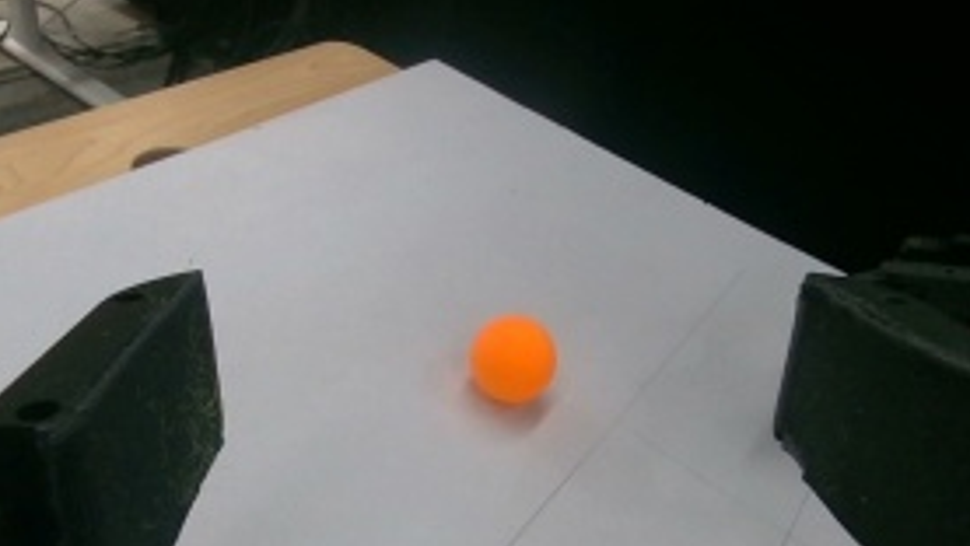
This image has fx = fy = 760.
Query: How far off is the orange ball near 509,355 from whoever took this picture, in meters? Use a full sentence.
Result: The orange ball near 509,355 is at a depth of 0.339 m.
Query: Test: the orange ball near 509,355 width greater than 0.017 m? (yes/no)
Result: yes
